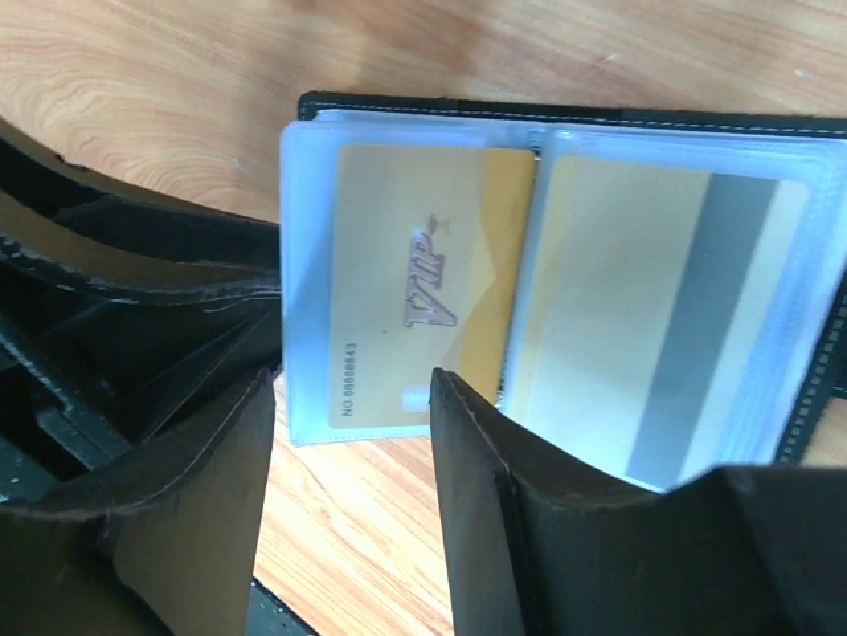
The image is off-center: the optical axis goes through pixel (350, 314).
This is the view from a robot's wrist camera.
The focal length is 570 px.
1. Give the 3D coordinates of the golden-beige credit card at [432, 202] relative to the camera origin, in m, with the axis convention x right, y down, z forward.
[0.022, -0.030, 0.150]
